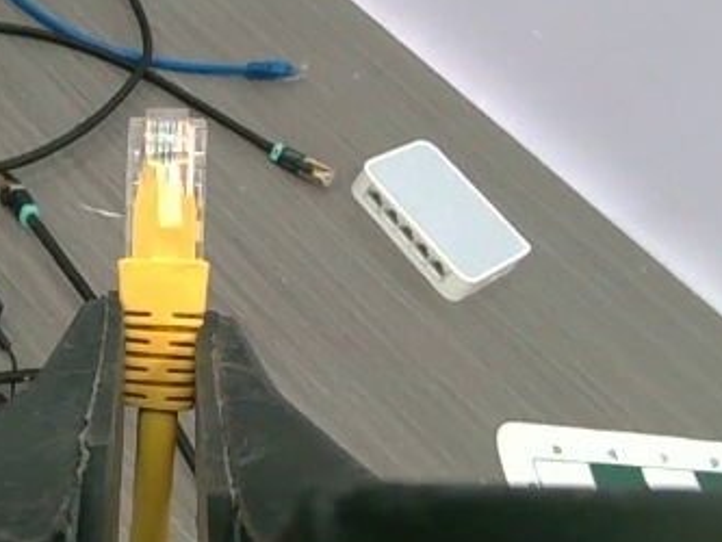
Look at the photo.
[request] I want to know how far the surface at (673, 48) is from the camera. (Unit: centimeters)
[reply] 66.8 cm.
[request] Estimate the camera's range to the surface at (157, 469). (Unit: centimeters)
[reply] 12.9 cm.
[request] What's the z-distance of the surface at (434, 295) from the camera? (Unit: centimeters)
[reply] 59.8 cm.
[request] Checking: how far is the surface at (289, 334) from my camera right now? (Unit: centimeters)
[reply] 52.9 cm.
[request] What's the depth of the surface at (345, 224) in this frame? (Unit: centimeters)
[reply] 60.3 cm.
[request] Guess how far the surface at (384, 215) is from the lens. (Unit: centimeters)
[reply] 61.1 cm.
